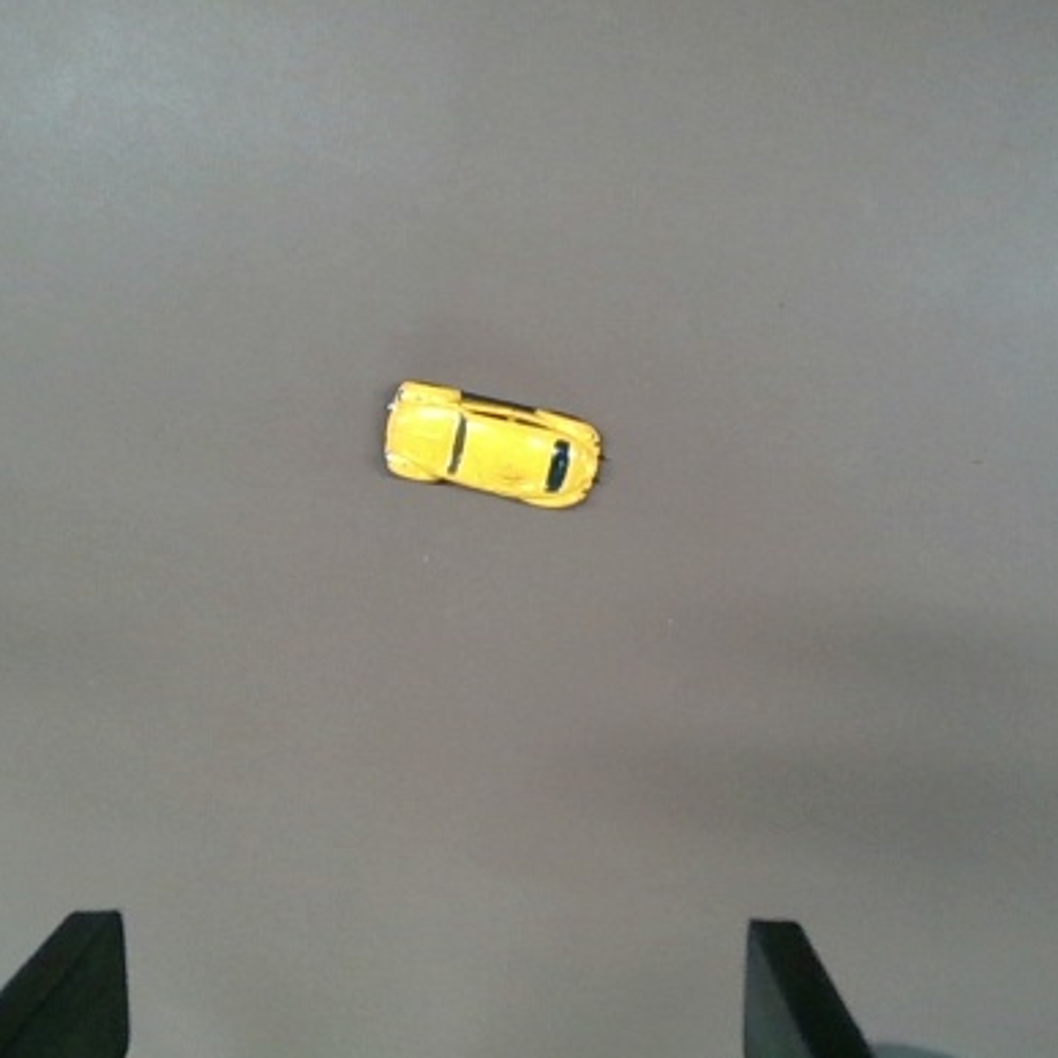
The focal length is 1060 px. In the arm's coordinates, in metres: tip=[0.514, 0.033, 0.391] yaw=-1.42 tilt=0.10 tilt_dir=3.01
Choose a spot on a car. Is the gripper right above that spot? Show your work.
Car: pixel (492, 445)
Where the gripper would land: (505, 514)
Error right in the image: about -0.005 m
Error up in the image: about 0.039 m
Image right, in the arm's axes = (cos(yaw), sin(yaw)) = (cos(-1.42), sin(-1.42)) = (0.150, -0.989)
Image up, in the arm's axes = (-sin(yaw), cos(yaw)) = (0.989, 0.150)
Move = error right * image right + error up * image up = -0.005 * (0.150, -0.989) + 0.039 * (0.989, 0.150) = (0.038, 0.011) m
New position = tip + move = (0.514, 0.033) + (0.038, 0.011) = (0.552, 0.044) m
Distance to move = sqrt(0.038^2 + 0.011^2) = 0.040 m
Lined up (within 0.02 m)? 0.040 >= 0.02, so no
